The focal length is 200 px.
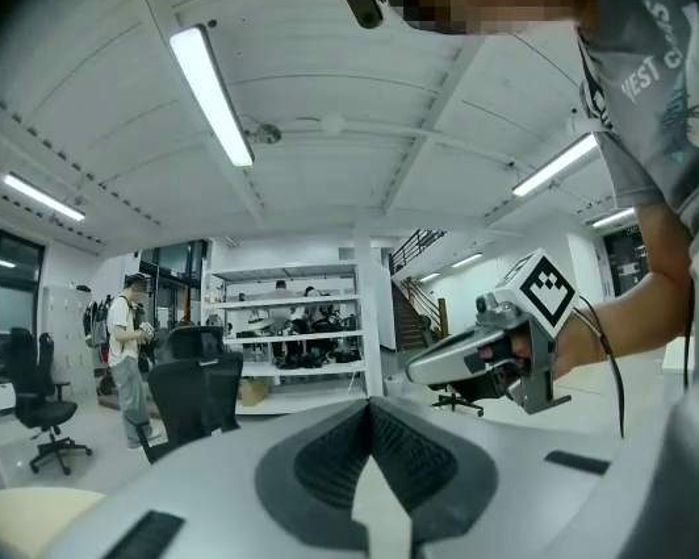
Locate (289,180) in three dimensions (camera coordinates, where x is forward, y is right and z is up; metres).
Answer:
(2.517, -0.802, 1.312)

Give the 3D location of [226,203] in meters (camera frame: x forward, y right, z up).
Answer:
(2.795, -1.891, 1.191)

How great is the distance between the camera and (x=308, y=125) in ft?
5.62

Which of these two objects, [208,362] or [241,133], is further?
[241,133]

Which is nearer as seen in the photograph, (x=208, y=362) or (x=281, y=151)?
(x=208, y=362)

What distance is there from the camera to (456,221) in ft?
10.26

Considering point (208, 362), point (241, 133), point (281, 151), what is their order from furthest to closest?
1. point (281, 151)
2. point (241, 133)
3. point (208, 362)

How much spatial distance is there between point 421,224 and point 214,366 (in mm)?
3233

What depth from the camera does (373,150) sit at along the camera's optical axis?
206.4 cm

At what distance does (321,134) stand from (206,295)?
7.554ft

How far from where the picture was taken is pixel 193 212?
2851mm

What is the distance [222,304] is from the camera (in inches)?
89.70

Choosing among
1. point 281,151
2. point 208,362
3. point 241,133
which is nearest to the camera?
point 208,362

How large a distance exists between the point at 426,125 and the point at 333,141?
0.96 metres

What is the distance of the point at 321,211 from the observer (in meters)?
3.20

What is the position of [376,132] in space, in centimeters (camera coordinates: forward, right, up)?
(181.3, 24.4, 151.9)

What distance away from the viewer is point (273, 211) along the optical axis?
316.0cm

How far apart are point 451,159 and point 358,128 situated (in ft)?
3.88

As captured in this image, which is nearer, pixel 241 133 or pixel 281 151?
pixel 241 133

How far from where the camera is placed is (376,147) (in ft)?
6.67

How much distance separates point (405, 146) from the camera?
6.504ft

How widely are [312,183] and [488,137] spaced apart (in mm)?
2211

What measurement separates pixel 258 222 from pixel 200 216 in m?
1.12
